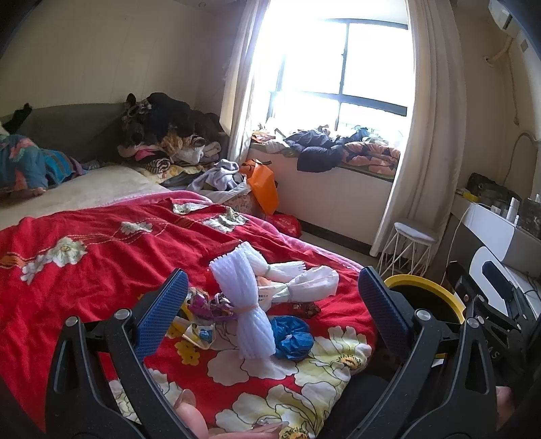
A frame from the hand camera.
What depth would a depth sensor at the camera report for pixel (143, 254)?
1: 0.230 m
2: 0.382 m
3: 0.635 m
2

Tell me the distance from the camera to pixel (153, 125).
1: 1.411 m
2: 5.521 m
3: 2.791 m
1

I need the depth offset of pixel (289, 42) relative to pixel (100, 188), please.
1: 1.325 m
2: 2.479 m
1

If you measured straight from pixel (143, 254) to pixel (289, 42) with a ruler, what would you get?
1: 5.589 m
2: 3.136 m
2

